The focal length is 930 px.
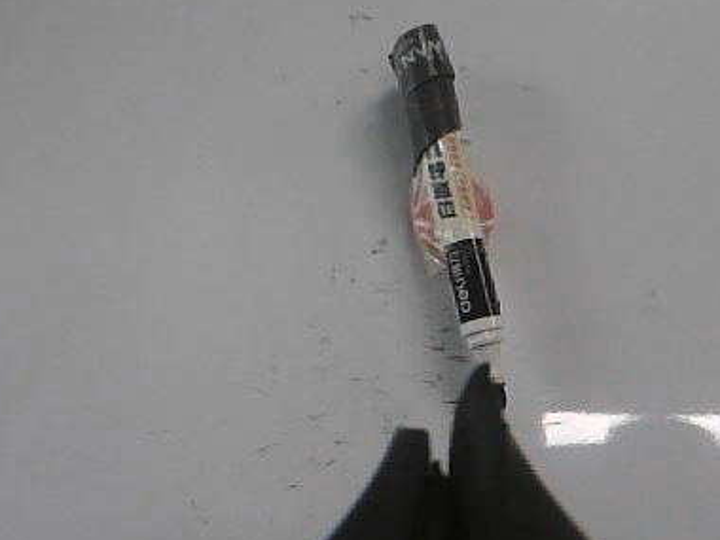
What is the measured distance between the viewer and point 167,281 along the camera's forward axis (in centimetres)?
35.5

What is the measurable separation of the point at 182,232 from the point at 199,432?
0.247 feet

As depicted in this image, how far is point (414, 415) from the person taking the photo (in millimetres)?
332

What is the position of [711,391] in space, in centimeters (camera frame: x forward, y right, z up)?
(31.9, 12.4, -4.3)

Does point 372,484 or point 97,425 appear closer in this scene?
point 372,484

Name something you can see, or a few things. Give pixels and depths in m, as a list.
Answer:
- marker [450,182]: 0.321 m

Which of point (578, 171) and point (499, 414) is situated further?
point (578, 171)

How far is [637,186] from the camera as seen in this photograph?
33.9cm

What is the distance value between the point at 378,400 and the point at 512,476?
235 mm

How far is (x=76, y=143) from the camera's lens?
0.373 meters

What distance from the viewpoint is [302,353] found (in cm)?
34.2

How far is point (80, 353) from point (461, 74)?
17.6 cm

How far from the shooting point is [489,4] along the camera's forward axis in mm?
362

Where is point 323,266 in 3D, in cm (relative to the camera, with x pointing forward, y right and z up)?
(34.9, -1.4, 0.1)

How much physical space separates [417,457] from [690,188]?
255 millimetres

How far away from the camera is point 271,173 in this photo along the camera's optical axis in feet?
1.179

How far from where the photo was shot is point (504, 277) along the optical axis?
1.111ft

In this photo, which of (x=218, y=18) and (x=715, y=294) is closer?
(x=715, y=294)
